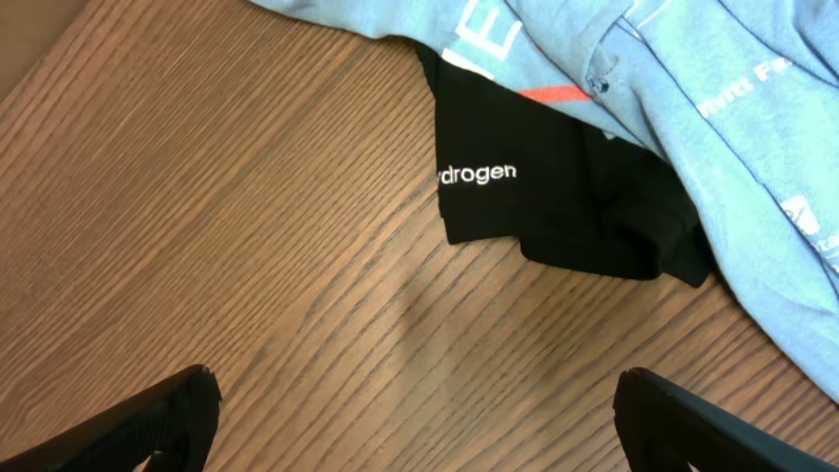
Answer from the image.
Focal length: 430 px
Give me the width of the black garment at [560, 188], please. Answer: About 70mm.
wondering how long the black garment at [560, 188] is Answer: About 148mm.
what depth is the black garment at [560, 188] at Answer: About 214mm.
